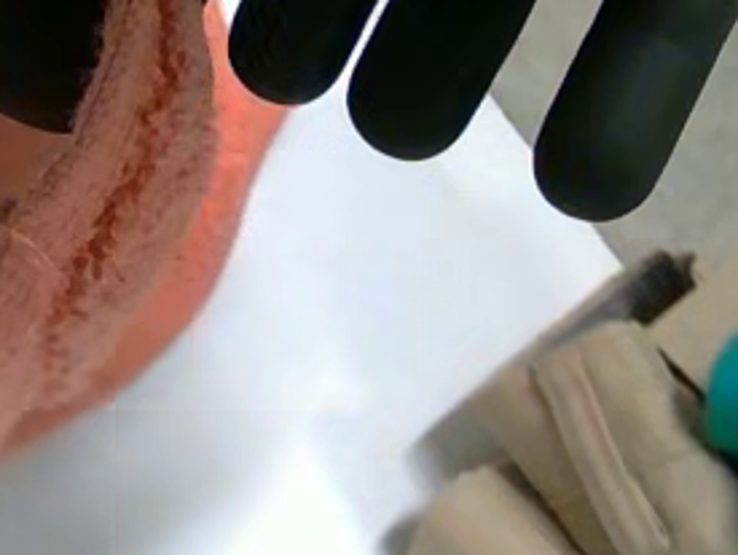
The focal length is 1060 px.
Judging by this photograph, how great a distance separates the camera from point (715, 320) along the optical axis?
1.141 ft

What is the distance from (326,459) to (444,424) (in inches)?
2.87

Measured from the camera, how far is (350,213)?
403mm

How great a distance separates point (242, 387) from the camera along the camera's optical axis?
0.945 ft

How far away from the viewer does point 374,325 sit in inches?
14.36

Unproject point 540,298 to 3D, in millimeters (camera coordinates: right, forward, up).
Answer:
(80, 509, -9)

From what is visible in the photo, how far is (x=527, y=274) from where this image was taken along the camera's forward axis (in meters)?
0.514

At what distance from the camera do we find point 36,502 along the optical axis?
8.41 inches

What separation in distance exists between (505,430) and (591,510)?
30mm

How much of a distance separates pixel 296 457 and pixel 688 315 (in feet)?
0.457

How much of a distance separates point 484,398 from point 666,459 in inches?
2.01

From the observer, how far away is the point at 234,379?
0.288 metres

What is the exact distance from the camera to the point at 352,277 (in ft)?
1.226

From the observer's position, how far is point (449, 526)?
0.284 metres

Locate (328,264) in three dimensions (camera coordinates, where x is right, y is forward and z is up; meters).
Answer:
(-0.014, 0.367, 0.005)

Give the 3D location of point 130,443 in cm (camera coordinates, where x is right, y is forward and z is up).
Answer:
(-5.5, 24.3, -3.8)
